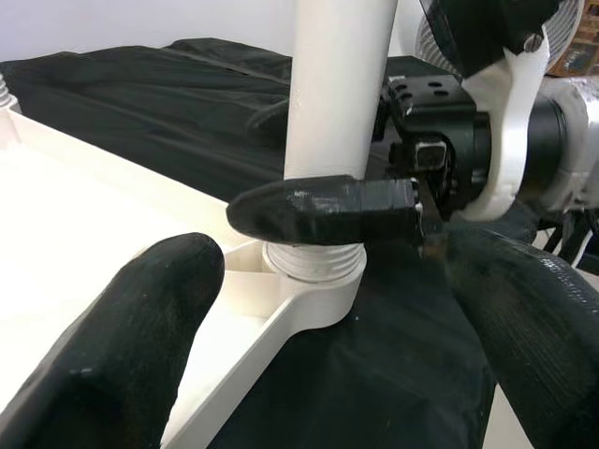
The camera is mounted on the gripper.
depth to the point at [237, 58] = 23 inches
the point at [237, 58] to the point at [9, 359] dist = 21 inches
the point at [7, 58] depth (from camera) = 18 inches
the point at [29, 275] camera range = 8 inches
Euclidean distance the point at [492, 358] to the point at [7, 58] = 23 inches
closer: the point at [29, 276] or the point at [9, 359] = the point at [9, 359]
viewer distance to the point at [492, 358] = 3 inches
